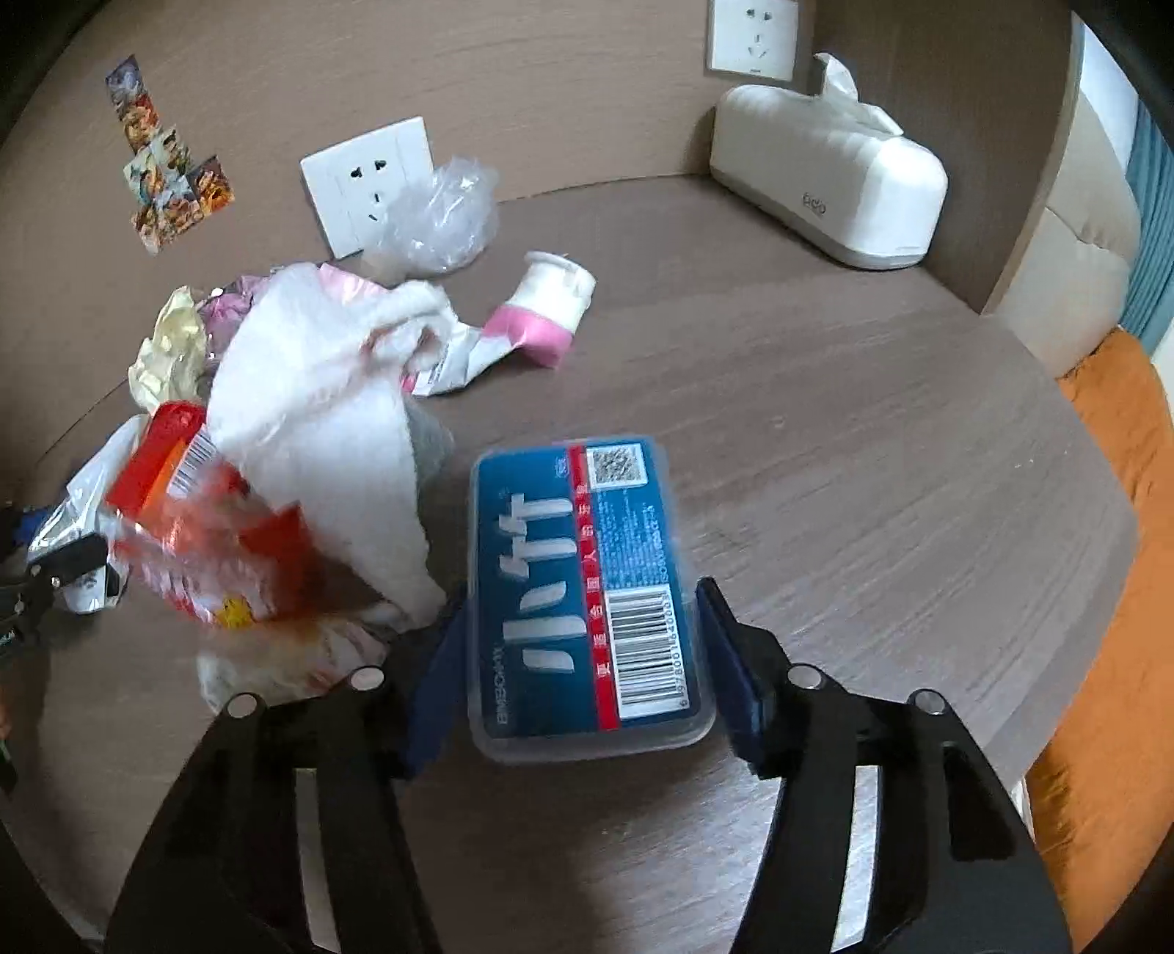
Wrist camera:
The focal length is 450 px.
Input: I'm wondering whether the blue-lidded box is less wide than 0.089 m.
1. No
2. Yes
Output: 2
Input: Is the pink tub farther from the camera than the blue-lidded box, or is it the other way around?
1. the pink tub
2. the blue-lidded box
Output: 1
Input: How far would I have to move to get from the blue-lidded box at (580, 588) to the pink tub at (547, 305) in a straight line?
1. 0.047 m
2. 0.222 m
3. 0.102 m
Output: 3
